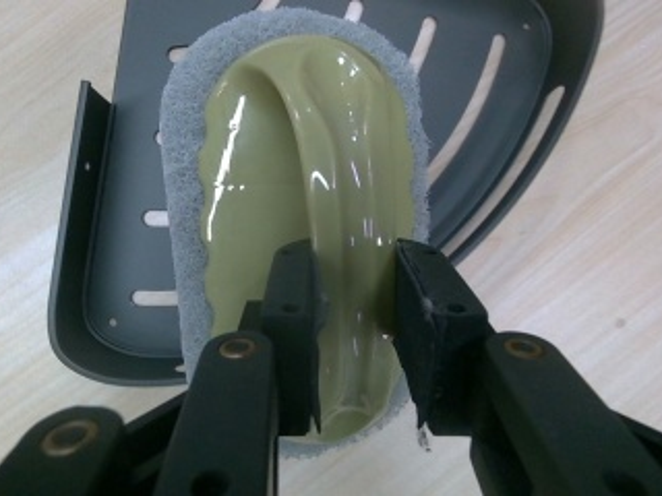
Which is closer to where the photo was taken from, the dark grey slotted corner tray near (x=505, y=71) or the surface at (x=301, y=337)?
surface at (x=301, y=337)
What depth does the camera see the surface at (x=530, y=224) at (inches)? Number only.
10.1
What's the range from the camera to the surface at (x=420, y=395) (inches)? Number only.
3.4
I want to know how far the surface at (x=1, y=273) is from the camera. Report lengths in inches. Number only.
8.3
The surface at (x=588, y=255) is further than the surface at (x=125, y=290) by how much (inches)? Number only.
1.8
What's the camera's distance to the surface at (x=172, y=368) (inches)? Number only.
8.3
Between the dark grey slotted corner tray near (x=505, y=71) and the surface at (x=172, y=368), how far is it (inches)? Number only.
9.2
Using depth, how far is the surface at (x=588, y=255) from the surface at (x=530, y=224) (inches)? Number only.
1.6
